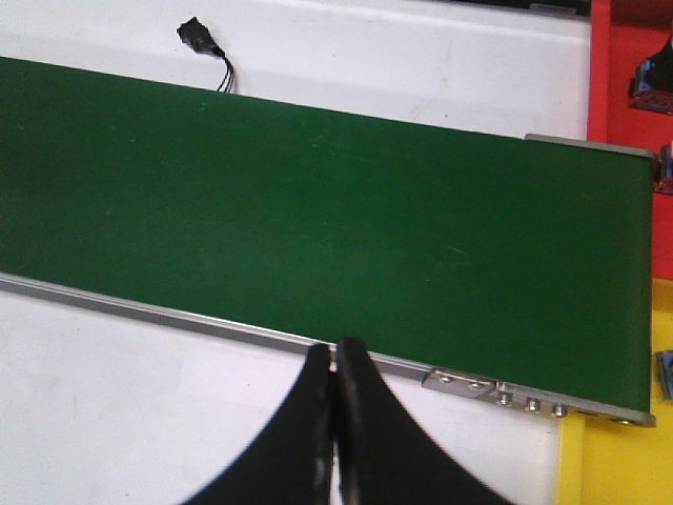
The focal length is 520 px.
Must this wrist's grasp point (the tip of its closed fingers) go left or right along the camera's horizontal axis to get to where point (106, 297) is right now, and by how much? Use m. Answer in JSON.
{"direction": "left", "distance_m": 0.134}

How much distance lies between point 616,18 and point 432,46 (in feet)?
0.494

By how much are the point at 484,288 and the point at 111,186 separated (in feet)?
0.771

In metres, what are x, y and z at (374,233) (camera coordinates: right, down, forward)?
(0.025, -0.005, 0.307)

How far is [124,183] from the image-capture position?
0.328 meters

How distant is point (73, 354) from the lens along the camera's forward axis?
36.1 cm

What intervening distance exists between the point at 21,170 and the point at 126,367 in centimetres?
14.6

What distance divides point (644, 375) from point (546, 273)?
0.229 feet

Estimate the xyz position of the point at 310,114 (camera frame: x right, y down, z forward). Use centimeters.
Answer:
(-1.5, -8.2, 33.8)

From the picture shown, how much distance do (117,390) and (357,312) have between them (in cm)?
18.0

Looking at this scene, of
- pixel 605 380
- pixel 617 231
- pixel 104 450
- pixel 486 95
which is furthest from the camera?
pixel 486 95

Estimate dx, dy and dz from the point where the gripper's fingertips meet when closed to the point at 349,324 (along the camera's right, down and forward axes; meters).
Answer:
(0.006, 0.015, 0.171)

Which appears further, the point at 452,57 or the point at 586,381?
the point at 452,57

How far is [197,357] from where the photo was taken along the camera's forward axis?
1.164 ft

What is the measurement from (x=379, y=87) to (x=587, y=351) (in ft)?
0.846

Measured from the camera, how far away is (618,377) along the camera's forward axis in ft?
0.888

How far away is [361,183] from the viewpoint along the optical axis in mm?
319

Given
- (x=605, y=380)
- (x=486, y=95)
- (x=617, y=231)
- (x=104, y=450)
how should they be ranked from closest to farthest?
(x=605, y=380) < (x=617, y=231) < (x=104, y=450) < (x=486, y=95)

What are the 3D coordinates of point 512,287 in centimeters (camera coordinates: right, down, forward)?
(10.0, 2.6, 29.1)

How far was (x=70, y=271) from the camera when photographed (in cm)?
30.8

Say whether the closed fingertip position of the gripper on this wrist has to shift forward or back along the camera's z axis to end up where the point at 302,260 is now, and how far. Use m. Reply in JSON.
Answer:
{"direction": "forward", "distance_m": 0.186}

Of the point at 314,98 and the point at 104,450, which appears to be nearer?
the point at 104,450

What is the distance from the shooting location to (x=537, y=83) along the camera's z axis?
0.421 meters

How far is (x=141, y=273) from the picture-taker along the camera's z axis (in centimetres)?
30.5

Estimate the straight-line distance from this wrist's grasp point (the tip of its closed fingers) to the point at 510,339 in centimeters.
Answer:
19.0

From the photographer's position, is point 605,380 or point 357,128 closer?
point 605,380

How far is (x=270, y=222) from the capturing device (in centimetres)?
31.3
